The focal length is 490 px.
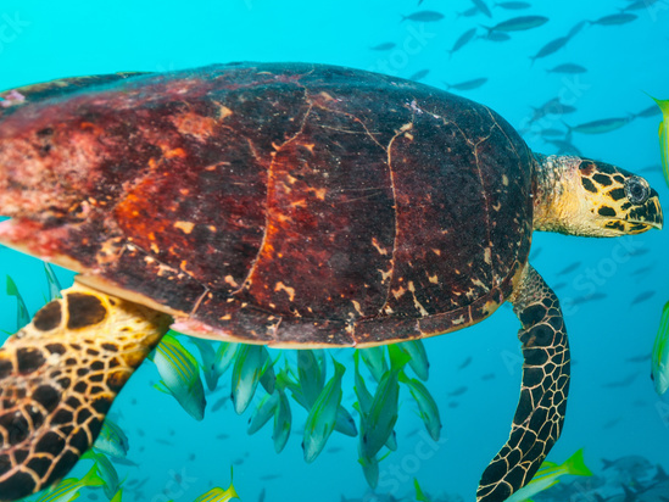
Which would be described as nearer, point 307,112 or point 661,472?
point 307,112

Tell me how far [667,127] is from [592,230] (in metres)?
1.12

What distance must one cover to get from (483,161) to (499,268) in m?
0.68

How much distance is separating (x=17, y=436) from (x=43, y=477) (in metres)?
0.19

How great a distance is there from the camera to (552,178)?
142 inches

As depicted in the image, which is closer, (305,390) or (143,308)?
(143,308)

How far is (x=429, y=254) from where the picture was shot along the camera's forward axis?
2.62 meters

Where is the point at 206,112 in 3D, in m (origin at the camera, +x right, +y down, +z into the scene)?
(-0.58, -0.66, 2.59)

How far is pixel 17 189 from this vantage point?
7.73ft

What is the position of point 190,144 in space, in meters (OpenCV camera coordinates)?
(-0.62, -0.48, 2.48)

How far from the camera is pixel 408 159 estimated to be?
8.91 feet

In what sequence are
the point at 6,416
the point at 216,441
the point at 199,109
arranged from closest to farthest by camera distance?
the point at 6,416 → the point at 199,109 → the point at 216,441

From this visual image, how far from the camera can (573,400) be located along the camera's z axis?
1539 inches

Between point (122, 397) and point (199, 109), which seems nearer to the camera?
point (199, 109)

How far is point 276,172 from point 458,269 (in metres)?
1.09

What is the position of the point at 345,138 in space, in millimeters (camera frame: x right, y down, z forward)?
(87, -589, 2669)

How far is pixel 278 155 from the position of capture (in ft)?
8.30

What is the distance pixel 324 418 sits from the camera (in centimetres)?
385

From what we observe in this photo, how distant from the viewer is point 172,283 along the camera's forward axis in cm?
227

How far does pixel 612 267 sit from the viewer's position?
4227 centimetres

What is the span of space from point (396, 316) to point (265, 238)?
2.46ft

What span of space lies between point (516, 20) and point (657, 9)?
38.0 metres

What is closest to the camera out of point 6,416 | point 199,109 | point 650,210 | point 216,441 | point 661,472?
point 6,416
